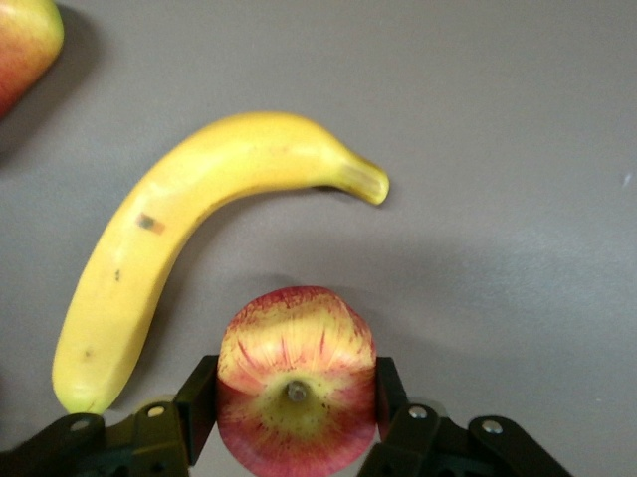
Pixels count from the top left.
Is point (412, 389) nearer to the point the photo was taken from than point (60, 344)? (yes/no)
No.

depth from camera for point (591, 411)
Round it.
8 inches.

How far does the camera sit from point (386, 217)? Round it.
8 inches.

point (115, 266) or point (114, 93) nearer to camera
Point (115, 266).

For the log: distance between point (453, 33) and point (115, 266)? Round it.
8 inches.

From the camera's point of view, is point (453, 33) more than 3 inches away? (yes/no)
Yes.

